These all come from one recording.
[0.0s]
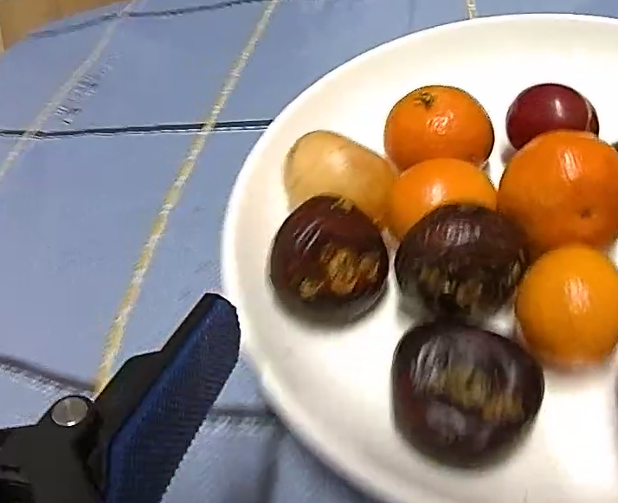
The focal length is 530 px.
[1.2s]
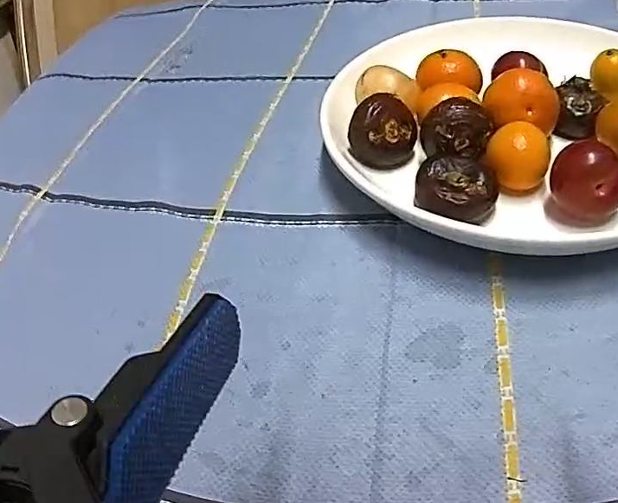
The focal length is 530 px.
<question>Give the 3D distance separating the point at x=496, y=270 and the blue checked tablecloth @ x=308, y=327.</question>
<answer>~3.8 inches.</answer>
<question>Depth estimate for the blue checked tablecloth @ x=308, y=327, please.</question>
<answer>~9.8 inches.</answer>
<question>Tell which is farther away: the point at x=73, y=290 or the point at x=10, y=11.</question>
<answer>The point at x=10, y=11.</answer>
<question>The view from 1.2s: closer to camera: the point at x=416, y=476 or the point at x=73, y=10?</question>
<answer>The point at x=416, y=476.</answer>
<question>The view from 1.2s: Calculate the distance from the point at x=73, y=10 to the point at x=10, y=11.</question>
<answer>~10.1 inches.</answer>
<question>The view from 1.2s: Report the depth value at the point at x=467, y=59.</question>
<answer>~12.6 inches.</answer>
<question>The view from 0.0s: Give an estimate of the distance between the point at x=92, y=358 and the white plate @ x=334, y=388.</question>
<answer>~4.4 inches.</answer>
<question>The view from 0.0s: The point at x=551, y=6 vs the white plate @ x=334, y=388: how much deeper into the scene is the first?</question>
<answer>~6.1 inches.</answer>
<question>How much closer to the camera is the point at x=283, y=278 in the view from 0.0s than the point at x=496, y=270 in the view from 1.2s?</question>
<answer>3.2 inches.</answer>
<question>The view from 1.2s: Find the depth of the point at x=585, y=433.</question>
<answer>~7.2 inches.</answer>
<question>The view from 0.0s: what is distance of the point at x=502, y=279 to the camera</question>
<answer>~6.0 inches.</answer>
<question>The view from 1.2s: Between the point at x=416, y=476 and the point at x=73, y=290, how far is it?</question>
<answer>~8.3 inches.</answer>
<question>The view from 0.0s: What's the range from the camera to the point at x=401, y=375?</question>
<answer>~5.7 inches.</answer>
